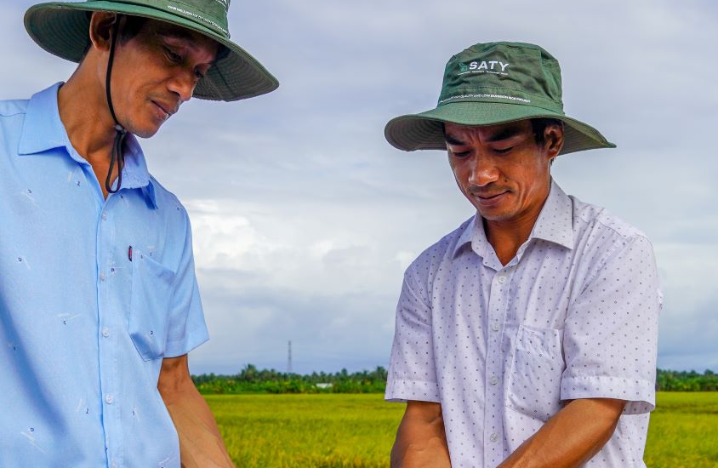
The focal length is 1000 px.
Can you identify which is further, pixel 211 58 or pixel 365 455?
pixel 365 455

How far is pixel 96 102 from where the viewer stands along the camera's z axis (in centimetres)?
216

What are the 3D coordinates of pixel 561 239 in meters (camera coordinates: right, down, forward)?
(0.48, 0.01, 2.41)

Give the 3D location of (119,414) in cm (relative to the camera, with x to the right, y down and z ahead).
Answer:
(-49, 37, 200)

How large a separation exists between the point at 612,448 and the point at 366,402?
22.2 meters

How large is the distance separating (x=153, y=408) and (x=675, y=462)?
907 centimetres

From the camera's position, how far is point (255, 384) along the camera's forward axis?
32.9 meters

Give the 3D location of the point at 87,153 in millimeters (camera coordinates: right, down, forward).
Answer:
(-592, -175, 2160)

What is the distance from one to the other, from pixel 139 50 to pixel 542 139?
39.6 inches

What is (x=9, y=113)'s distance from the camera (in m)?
2.12

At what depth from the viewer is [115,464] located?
6.48ft

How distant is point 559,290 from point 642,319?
0.66 ft

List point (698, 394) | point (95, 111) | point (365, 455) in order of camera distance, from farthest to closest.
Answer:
point (698, 394), point (365, 455), point (95, 111)

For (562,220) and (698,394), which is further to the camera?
(698,394)

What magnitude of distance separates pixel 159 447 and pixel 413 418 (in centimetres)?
70

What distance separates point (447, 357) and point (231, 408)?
18.5m

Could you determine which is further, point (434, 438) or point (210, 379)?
point (210, 379)

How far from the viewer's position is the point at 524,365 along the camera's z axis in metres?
2.32

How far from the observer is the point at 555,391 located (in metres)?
2.31

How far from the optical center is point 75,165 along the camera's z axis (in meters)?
2.11

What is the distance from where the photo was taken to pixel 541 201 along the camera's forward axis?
2.50 m

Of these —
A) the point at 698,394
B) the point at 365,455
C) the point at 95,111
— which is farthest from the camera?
the point at 698,394

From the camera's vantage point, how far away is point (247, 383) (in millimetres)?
32897
